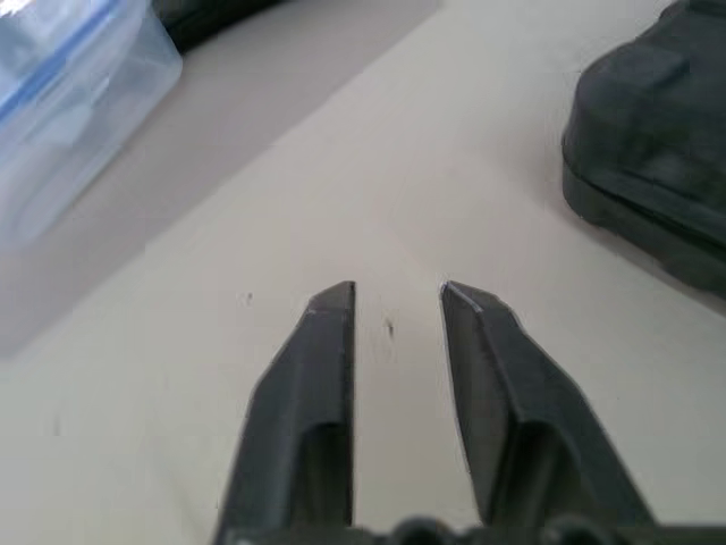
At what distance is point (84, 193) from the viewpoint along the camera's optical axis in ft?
1.01

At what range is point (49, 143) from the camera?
0.947 feet

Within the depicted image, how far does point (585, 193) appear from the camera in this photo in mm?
168

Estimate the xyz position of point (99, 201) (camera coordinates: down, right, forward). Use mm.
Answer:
(-49, -178, 298)

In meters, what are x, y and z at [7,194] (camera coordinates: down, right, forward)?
(-0.051, -0.224, 0.278)

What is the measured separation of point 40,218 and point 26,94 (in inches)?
3.07

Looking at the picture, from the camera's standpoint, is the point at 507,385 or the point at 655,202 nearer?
the point at 507,385

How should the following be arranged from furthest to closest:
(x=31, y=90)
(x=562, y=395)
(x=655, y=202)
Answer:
(x=31, y=90)
(x=655, y=202)
(x=562, y=395)

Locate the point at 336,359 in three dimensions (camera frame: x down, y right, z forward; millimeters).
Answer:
(12, -4, 65)

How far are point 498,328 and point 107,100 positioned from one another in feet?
1.11

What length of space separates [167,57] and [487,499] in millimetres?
376

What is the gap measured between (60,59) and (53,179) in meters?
0.08

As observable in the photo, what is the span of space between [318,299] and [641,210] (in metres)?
0.13

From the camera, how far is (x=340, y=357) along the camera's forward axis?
66mm

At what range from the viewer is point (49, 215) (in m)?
0.30

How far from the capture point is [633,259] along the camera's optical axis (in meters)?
0.17

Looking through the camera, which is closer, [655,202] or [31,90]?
[655,202]

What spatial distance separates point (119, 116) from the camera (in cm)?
32.0

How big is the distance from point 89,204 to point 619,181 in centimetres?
31.1

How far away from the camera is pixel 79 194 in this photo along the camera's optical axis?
0.31 m

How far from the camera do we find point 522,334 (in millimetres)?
72

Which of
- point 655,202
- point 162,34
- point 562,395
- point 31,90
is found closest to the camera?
point 562,395
